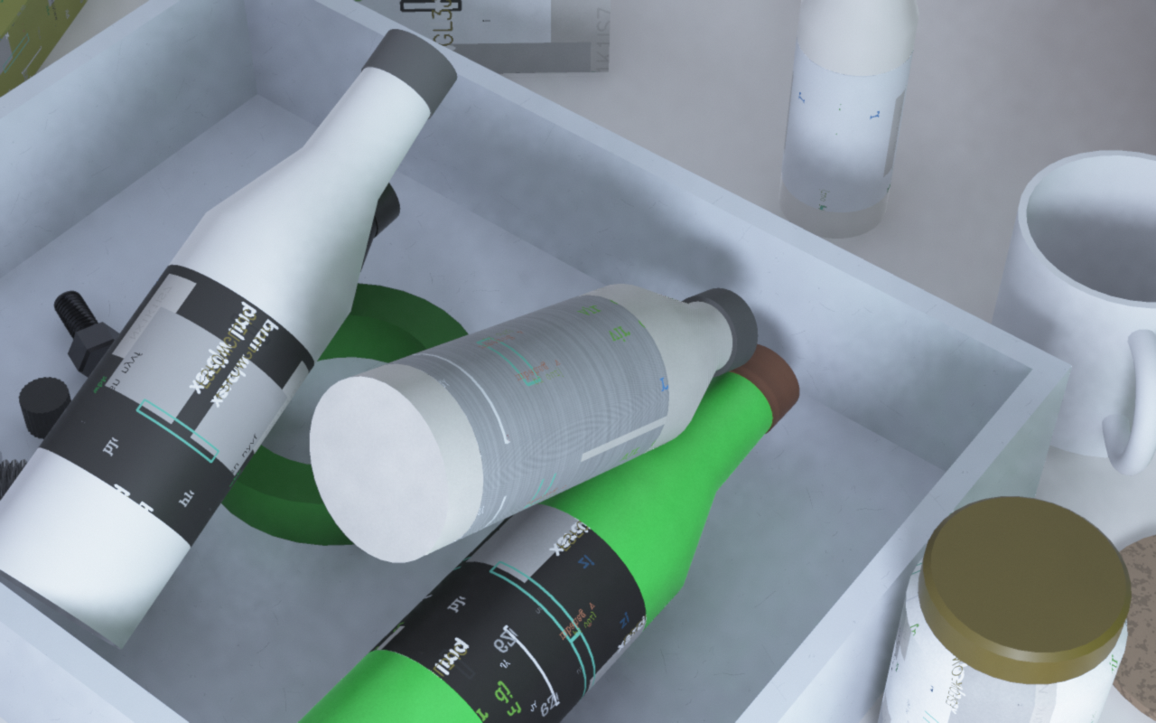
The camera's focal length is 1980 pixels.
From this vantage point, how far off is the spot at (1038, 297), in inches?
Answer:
about 28 inches
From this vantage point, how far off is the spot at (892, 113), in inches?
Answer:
about 31 inches
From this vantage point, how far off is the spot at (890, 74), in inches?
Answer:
about 31 inches
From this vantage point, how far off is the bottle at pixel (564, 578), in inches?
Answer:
about 25 inches
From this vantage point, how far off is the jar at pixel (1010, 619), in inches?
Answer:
about 22 inches
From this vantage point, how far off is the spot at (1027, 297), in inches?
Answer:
about 29 inches
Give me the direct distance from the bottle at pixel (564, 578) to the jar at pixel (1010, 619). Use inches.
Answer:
about 6 inches
